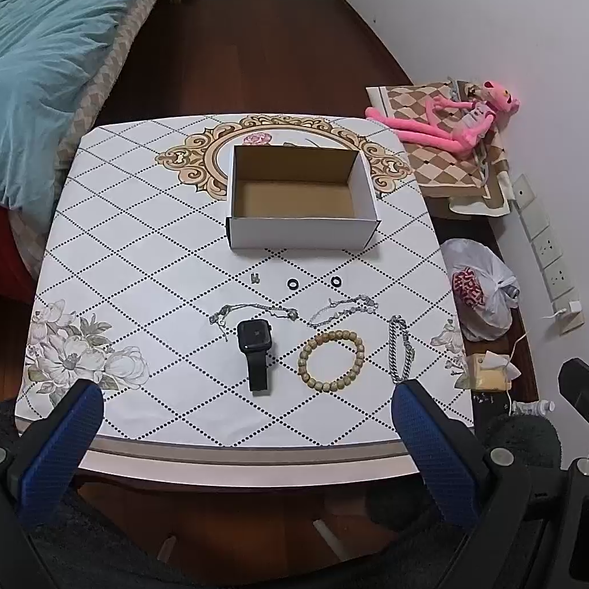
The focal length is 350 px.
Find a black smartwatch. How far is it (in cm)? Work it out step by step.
Location: (253, 333)
Edges: (252, 320), (260, 390)
Span in the image = √((260 − 252)² + (390 − 320)²) = 70 px
True span ≈ 7.4 cm
Depth = focal length × true span ÷ span in the image = 350 × 7.4 ÷ 70 = 37.0 cm
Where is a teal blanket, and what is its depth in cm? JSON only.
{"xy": [30, 25], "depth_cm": 56.8}
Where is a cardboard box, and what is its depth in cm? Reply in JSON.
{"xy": [288, 196], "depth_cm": 48.2}
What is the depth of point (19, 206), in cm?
42.9
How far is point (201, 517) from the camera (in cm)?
65.7
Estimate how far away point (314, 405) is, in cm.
36.6
